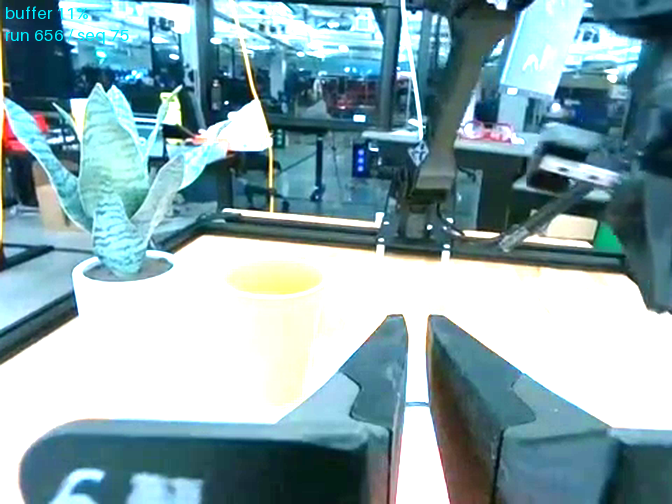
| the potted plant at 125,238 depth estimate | 43.3 cm |
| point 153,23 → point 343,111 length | 155.8 cm |
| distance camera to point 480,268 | 71.7 cm |
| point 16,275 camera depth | 259.1 cm |
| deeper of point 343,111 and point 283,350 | point 343,111 |
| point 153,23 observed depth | 352.6 cm |
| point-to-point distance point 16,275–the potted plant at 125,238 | 265.4 cm |
